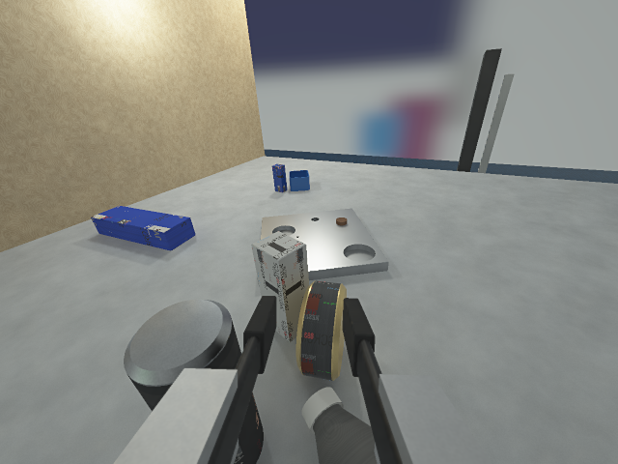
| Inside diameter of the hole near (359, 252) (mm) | 49 mm |
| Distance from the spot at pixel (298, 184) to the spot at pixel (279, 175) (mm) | 57 mm |
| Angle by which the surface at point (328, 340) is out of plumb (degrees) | 37° |
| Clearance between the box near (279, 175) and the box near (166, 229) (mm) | 266 mm |
